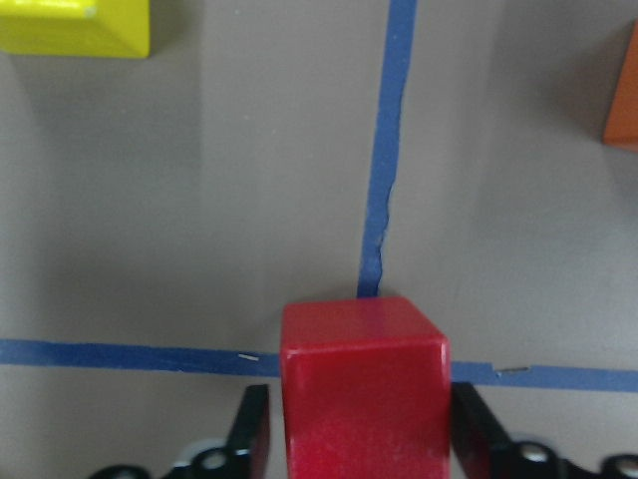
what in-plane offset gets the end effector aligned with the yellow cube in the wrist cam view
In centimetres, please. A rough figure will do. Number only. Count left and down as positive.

[9, -12]

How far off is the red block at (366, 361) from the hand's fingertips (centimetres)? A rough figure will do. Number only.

3

